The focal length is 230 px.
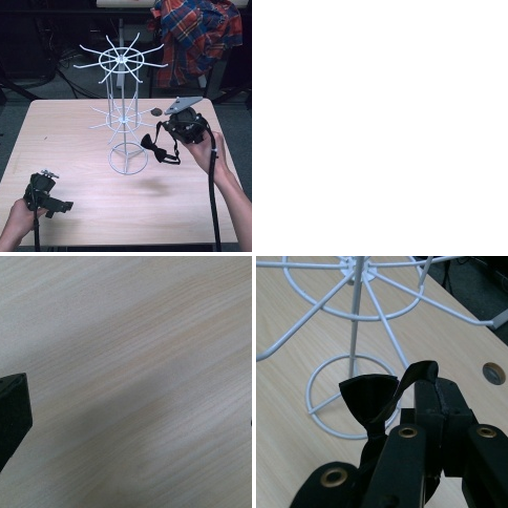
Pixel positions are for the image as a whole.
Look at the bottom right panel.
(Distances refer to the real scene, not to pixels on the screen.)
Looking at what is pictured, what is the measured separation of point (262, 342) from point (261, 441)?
15.2 centimetres

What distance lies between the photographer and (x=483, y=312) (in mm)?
1508

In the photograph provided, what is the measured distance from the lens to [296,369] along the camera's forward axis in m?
0.36

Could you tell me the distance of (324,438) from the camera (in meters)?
0.31

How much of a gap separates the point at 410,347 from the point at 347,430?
18.8 centimetres

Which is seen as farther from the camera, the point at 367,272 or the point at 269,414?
the point at 269,414

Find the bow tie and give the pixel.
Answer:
(369,395)

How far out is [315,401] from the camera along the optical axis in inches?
13.33

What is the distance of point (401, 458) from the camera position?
62 millimetres

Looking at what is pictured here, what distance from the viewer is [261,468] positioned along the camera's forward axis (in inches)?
11.35

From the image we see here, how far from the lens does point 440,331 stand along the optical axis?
0.44 metres

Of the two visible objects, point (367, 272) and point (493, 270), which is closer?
point (367, 272)

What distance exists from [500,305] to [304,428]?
66.85 inches

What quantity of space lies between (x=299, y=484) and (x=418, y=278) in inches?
17.87

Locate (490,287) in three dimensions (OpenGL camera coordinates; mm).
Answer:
(831, 722, -1647)

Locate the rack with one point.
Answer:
[356, 314]

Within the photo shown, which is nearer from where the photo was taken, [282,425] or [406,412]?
[406,412]

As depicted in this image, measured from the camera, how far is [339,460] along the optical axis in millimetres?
303

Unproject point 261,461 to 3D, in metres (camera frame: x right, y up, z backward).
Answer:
(-0.142, -0.095, -0.292)
